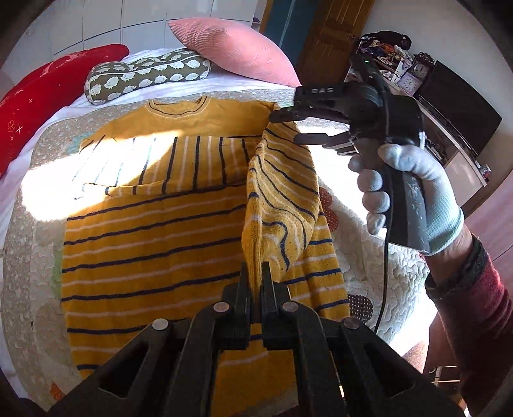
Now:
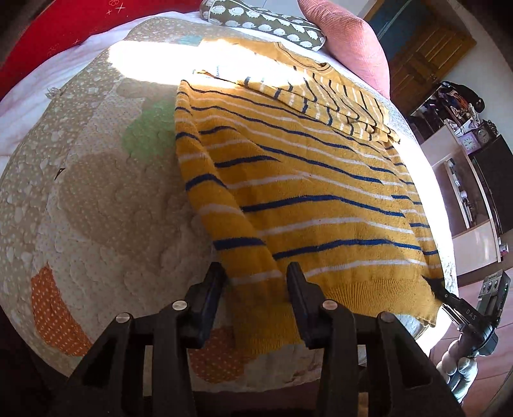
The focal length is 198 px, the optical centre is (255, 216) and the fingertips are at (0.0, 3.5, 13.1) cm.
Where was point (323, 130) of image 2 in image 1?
[185, 201]
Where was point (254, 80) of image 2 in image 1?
[112, 188]
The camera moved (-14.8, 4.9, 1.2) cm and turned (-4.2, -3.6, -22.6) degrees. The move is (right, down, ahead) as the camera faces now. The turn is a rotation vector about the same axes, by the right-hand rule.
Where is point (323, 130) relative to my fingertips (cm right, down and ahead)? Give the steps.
Match in image 1: (185, 201)
Lens distortion: too large to triangulate
Depth ≈ 23.7 cm
Right of the camera ≈ 9.2 cm
Down from the camera ≈ -11.6 cm
Offset = (right, down, depth) − fingertips = (9.2, -11.6, 23.7) − (0.0, 3.5, 13.1) = (9.2, -15.1, 10.6) cm
Would closing now pinch that exact spot? no
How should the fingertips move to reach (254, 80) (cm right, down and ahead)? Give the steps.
Match in image 1: (112, 188)
Lens distortion: too large to triangulate
Depth ≈ 22.0 cm
Right of the camera ≈ -0.1 cm
Down from the camera ≈ -18.2 cm
Offset = (right, down, depth) − fingertips = (-0.1, -18.2, 22.0) − (0.0, 3.5, 13.1) = (-0.1, -21.7, 8.9) cm
Would closing now pinch that exact spot? no
